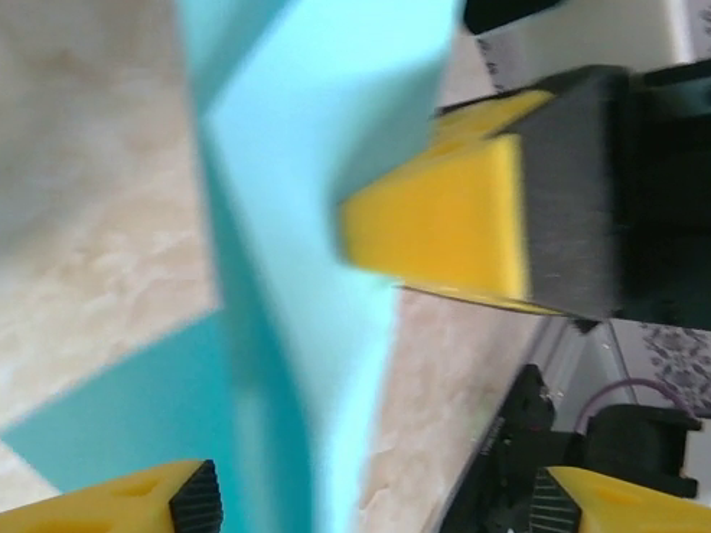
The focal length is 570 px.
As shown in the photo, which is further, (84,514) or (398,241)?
(398,241)

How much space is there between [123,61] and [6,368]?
14.7 centimetres

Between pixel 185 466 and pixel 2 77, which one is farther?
pixel 2 77

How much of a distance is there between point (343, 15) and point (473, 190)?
45mm

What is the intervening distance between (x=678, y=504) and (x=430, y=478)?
35.5cm

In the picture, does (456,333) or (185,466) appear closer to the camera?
(185,466)

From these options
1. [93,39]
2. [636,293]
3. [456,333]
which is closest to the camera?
[636,293]

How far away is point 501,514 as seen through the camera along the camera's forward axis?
443 millimetres

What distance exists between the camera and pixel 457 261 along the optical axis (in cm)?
11.9

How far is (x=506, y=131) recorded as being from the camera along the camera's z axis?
119mm

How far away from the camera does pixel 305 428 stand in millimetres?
116

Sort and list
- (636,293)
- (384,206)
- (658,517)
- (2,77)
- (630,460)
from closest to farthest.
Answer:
(658,517) → (384,206) → (636,293) → (2,77) → (630,460)

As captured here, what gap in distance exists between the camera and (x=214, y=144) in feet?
0.355

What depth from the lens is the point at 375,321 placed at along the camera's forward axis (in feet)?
0.414

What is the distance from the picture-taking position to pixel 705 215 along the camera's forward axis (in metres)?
0.135

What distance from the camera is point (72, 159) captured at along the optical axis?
0.812 feet

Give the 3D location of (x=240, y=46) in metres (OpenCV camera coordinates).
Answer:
(-0.022, -0.042, 0.111)

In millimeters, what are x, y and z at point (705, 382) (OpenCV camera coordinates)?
(433, 143, 677)

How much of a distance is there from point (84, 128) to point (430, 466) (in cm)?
30.9

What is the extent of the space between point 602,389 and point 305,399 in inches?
25.61

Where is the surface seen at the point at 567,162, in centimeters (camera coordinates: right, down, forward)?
(4.7, -2.3, 12.5)

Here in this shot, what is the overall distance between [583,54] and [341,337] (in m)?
0.116

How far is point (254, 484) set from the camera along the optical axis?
4.72 inches
